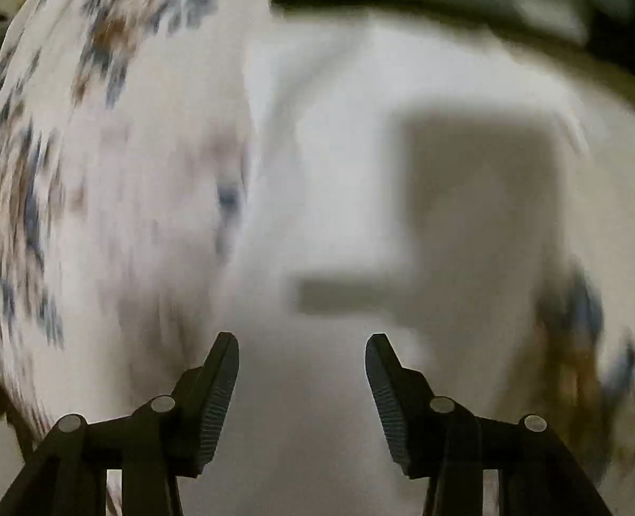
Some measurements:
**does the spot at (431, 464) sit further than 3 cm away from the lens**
yes

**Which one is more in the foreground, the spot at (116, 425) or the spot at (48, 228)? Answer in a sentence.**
Of the spot at (48, 228) and the spot at (116, 425), the one nearer the lens is the spot at (116, 425).

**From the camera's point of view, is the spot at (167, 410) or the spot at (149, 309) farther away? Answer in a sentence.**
Of the pair the spot at (149, 309) and the spot at (167, 410), the one farther out is the spot at (149, 309).

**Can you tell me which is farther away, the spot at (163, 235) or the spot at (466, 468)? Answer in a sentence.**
Out of the spot at (163, 235) and the spot at (466, 468), the one further from the camera is the spot at (163, 235).

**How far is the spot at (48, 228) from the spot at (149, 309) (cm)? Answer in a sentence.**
The vector from the spot at (48, 228) to the spot at (149, 309) has a length of 10.3 cm.

